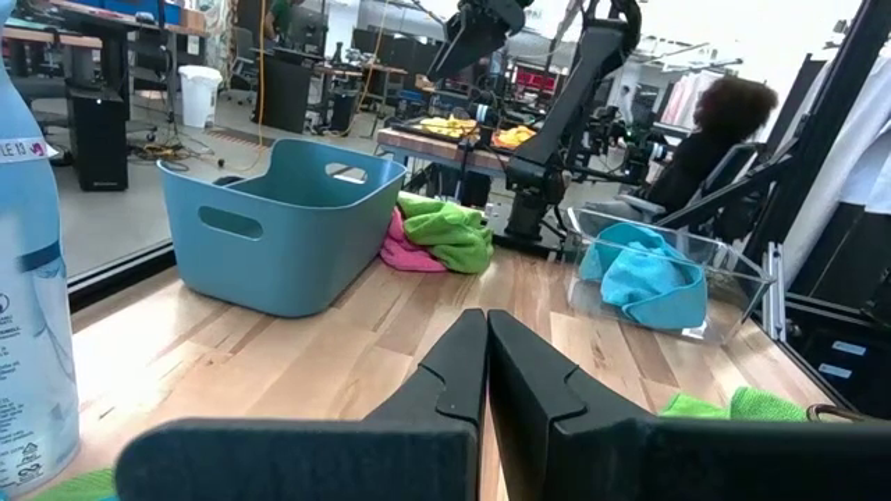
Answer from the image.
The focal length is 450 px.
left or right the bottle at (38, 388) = left
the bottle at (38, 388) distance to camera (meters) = 0.221
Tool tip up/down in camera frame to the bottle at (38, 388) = down
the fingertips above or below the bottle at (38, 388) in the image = above
